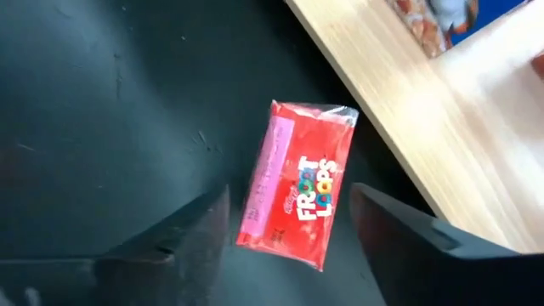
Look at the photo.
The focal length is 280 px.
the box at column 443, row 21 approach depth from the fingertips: 11.2 centimetres
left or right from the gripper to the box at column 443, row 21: right
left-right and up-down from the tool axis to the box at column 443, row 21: 10.8 centimetres right, 7.3 centimetres up
